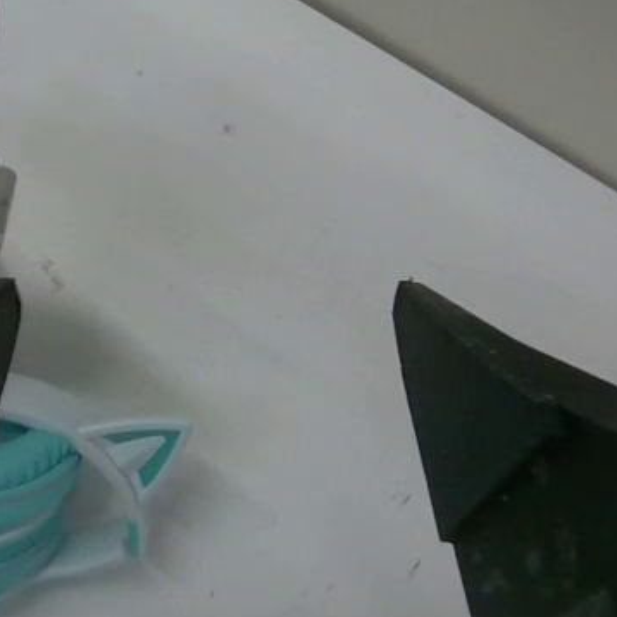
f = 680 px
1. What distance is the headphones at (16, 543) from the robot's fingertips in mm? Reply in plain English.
228 millimetres away.
